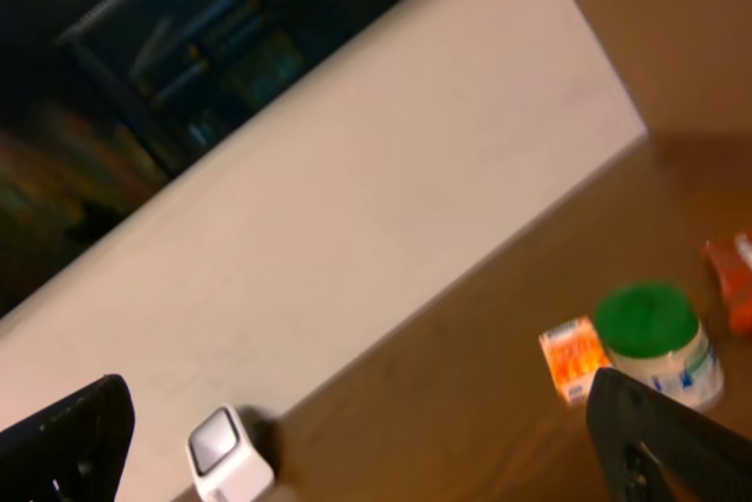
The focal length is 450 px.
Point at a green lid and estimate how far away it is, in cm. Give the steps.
Position in the image: (646, 320)
Edge pixels: (631, 287), (660, 356)
Span in pixels = √((660 − 631)² + (356 − 287)²) = 75 px
True span ≈ 5.7 cm
Distance = focal length × true span ÷ span in pixels = 450 × 5.7 ÷ 75 = 34.2 cm
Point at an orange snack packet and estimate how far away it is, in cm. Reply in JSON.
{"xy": [575, 356], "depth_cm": 41.5}
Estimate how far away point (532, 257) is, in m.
0.628
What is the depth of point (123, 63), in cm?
120.4
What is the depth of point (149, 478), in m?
0.694
